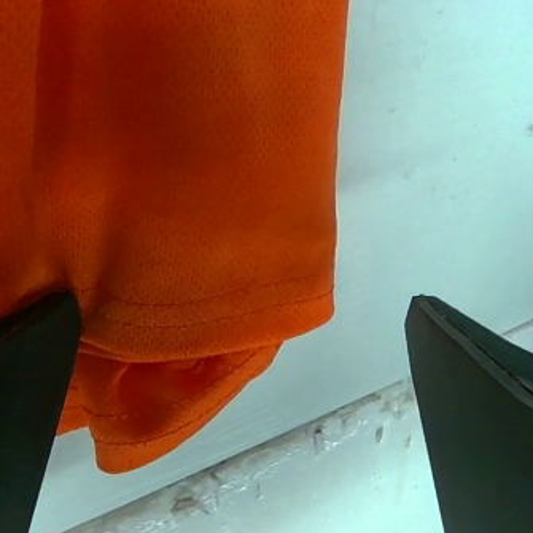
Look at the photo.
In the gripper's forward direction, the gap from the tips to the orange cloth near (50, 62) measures 0.017 m.
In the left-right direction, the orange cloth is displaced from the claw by 0.034 m to the left.
